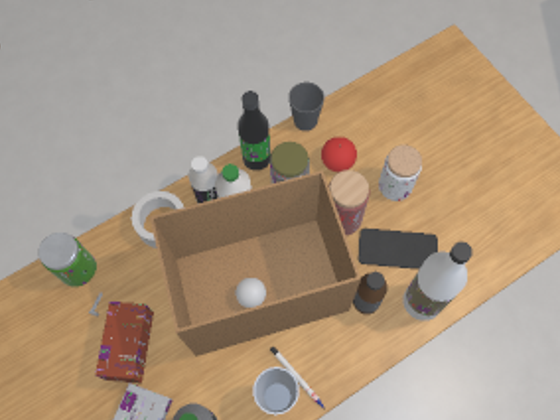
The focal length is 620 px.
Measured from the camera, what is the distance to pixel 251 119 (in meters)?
1.133

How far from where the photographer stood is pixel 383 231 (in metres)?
1.232

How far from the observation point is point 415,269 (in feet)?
3.969

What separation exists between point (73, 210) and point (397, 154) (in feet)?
3.839

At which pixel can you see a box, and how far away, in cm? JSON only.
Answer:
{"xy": [125, 342], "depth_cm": 109.8}

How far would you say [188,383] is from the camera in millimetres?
1135

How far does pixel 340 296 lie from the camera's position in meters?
1.048

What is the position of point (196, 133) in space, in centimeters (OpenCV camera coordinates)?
(-27.6, -25.3, 204.7)

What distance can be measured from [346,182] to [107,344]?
1.678 feet

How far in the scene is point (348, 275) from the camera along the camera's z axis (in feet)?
3.466

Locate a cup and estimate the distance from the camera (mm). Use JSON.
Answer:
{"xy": [306, 101], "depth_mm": 1320}

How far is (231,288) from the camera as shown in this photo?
1199mm

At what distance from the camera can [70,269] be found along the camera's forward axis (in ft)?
3.668

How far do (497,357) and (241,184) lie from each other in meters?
1.036

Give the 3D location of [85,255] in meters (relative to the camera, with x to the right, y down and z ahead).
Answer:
(-0.359, 0.084, 1.155)

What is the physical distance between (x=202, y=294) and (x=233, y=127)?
0.963 metres

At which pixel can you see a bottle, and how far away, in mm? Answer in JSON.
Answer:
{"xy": [253, 133], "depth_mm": 1161}
